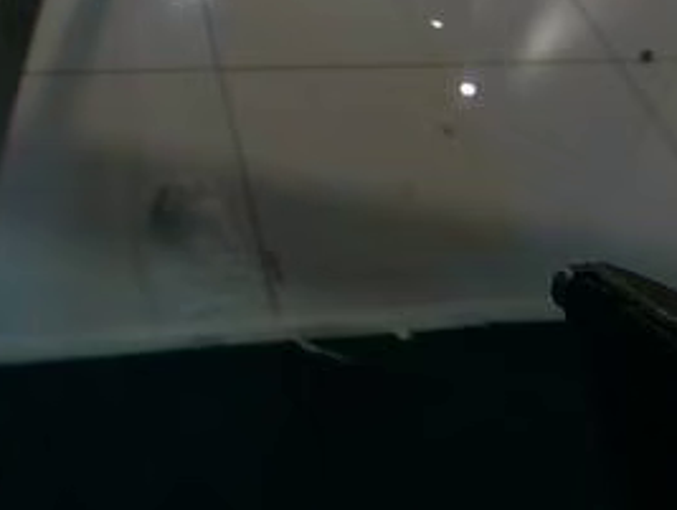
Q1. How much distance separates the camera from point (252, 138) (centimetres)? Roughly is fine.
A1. about 122cm

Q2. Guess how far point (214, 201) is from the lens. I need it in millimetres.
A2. about 1142mm

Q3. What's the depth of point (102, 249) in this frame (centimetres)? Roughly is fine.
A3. about 107cm

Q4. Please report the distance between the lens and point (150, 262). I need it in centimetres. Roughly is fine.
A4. about 107cm

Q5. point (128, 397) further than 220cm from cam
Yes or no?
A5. no

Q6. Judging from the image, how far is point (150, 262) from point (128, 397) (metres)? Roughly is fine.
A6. about 0.16m

